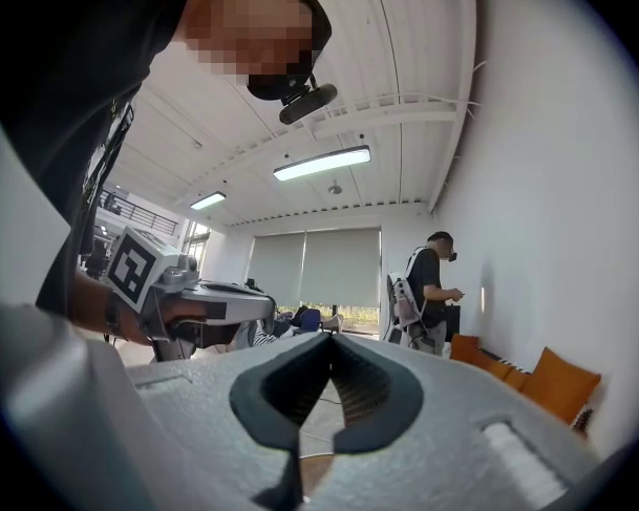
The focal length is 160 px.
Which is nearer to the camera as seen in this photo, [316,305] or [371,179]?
[371,179]

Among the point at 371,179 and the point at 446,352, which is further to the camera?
the point at 371,179

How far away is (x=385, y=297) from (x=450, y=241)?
6.024ft

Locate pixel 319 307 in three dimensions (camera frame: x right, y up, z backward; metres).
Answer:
(-0.004, -1.144, -3.357)

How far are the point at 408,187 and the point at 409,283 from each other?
199.1cm

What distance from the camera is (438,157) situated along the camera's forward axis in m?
1.61

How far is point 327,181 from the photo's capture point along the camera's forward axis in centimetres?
251.1

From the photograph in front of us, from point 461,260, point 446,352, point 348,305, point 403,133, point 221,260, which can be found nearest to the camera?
point 446,352

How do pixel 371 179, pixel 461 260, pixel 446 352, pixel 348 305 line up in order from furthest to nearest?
1. pixel 348 305
2. pixel 371 179
3. pixel 461 260
4. pixel 446 352

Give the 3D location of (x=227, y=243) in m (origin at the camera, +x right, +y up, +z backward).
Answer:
(-3.100, 0.390, -4.942)

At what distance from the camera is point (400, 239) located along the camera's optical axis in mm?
2810

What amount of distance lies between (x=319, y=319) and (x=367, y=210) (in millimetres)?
2421

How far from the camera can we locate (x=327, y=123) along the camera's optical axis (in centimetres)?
142.6

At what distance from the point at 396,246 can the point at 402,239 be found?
0.17m

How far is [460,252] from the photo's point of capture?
5.367ft

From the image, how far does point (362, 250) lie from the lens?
10.558ft

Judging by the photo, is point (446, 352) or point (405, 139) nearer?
point (446, 352)

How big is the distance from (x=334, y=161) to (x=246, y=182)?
187.1cm

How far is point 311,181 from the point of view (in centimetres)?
255.7

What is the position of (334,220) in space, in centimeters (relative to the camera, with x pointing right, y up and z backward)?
(33.2, 79.1, -355.4)

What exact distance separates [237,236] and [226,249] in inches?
25.52

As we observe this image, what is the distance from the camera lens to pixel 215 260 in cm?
504.9

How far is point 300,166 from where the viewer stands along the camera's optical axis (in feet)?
5.62
